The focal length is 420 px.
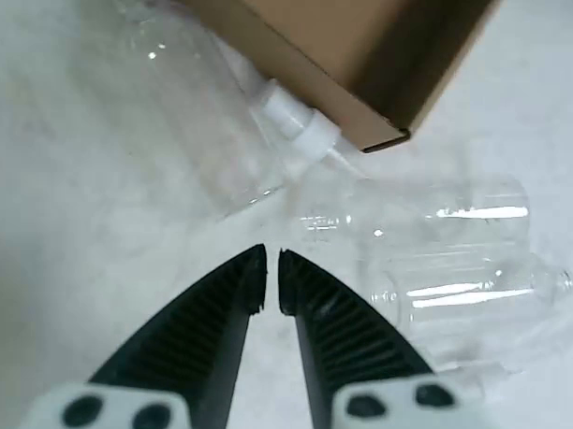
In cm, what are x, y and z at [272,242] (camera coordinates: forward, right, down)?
(22.7, -0.7, 1.5)

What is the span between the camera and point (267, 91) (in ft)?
0.745

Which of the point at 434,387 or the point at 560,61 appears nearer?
the point at 434,387

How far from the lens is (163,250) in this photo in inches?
8.52

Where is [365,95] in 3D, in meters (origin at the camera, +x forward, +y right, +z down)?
(0.244, 0.046, -0.069)

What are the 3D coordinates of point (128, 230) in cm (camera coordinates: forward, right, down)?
(21.3, -7.8, 0.8)

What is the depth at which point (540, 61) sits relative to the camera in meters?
0.270

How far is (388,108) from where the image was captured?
244 mm

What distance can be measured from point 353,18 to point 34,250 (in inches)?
8.20

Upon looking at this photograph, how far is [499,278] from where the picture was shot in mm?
256

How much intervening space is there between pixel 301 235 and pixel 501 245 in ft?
0.418

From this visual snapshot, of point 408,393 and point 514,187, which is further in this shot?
point 514,187

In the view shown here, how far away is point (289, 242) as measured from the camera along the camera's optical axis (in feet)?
0.751

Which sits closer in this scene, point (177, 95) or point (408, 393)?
point (408, 393)

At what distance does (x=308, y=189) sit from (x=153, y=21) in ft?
0.380

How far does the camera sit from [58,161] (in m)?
0.207

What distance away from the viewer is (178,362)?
90 mm

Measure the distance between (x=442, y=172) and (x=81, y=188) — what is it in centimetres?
19.6

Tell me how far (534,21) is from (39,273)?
1.060 ft

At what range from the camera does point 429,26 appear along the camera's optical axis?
25.0 centimetres

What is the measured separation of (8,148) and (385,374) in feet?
0.658
